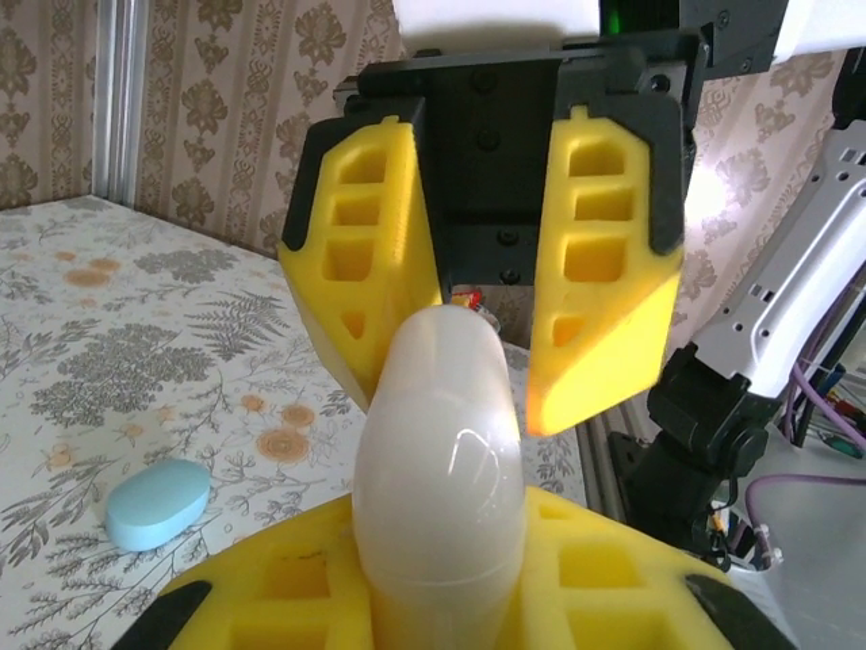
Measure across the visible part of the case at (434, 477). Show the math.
Real span ≈ 2.0 cm
Endpoints: (355, 477), (522, 477)
Span in pixels = 522 - 355 = 167 px
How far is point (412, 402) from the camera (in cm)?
6.3
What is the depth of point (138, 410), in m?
0.391
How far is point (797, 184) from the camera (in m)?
0.622
